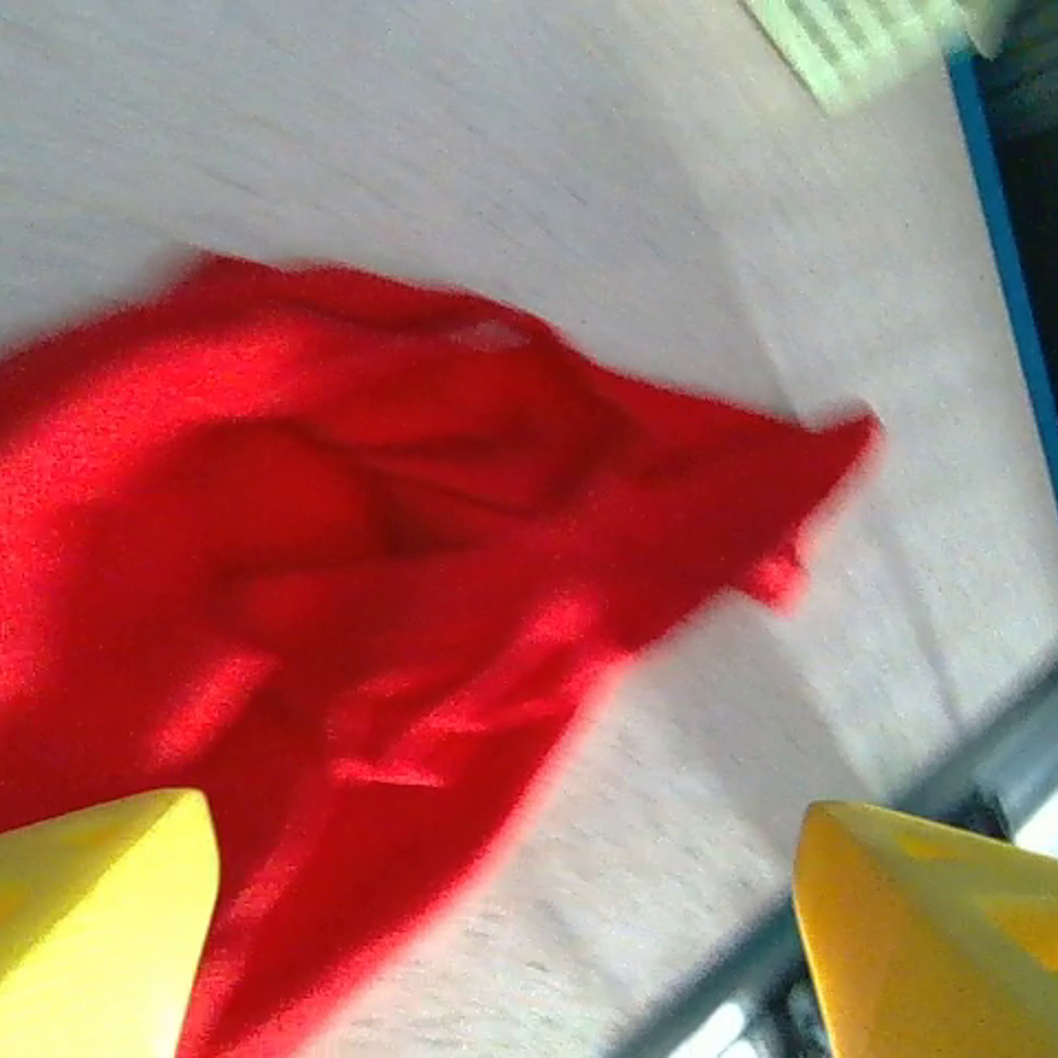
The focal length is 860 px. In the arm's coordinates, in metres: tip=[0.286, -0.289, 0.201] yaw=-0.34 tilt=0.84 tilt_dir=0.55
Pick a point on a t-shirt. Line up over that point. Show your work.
T-shirt: at (340, 574)
Going straight down, the gripper lands at: (159, 728)
Error right in the picture ≈ 0.053 m
Error up in the picture ≈ 0.043 m
Picture right, in the arm's axes = (cos(yaw), sin(yaw)) = (cos(-0.34), sin(-0.34)) = (0.943, -0.333)
Picture up, in the arm's axes = (-sin(yaw), cos(yaw)) = (0.333, 0.943)
Move = error right × picture right + error up × picture up = 0.053 × (0.943, -0.333) + 0.043 × (0.333, 0.943) = (0.064, 0.023) m
New position = tip + move = (0.286, -0.289) + (0.064, 0.023) = (0.350, -0.266) m
Distance to move = √(0.064² + 0.023²) = 0.068 m
Lined up to begin with (within 0.02 m)? 0.068 ≥ 0.02, so no
